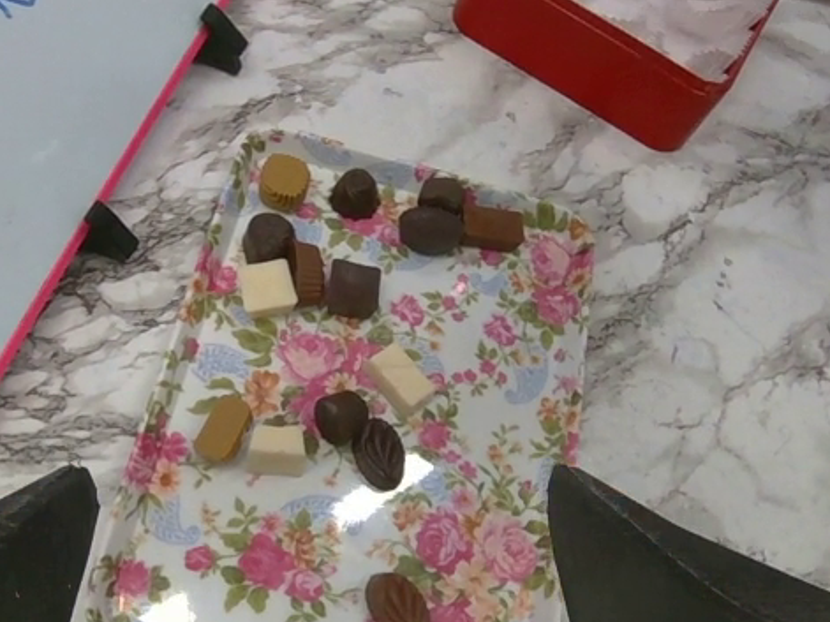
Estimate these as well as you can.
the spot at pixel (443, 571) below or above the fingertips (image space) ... below
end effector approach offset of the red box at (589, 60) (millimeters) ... 386
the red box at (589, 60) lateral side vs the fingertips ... right
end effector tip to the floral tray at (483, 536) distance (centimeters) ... 25
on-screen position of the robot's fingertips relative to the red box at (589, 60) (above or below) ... below
